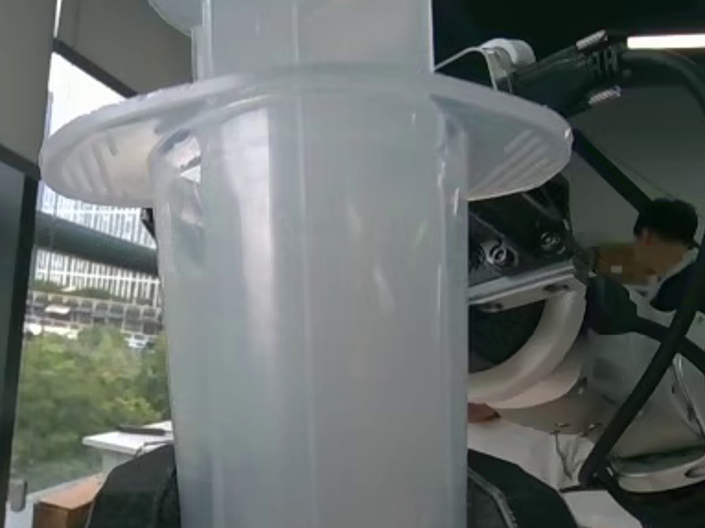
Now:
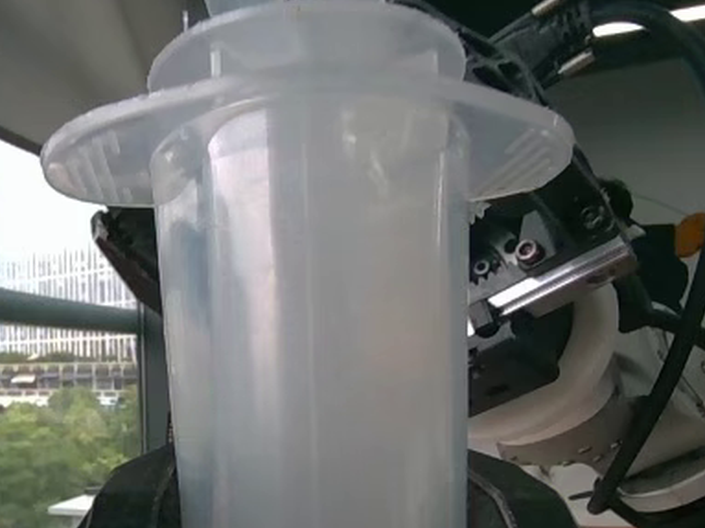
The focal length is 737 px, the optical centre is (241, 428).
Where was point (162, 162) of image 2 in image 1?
moved
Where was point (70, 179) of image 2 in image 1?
on the gripper
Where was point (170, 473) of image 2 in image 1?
on the gripper
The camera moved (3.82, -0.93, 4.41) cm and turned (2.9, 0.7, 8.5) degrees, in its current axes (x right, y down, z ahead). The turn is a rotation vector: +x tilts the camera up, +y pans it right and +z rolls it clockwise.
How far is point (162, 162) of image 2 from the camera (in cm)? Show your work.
Match in image 1: it moved, so can't triangulate
Estimated depth ~ 8.5 cm
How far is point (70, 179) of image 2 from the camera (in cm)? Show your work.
Match in image 1: it moves with the camera, so can't triangulate
Estimated depth ~ 9.3 cm
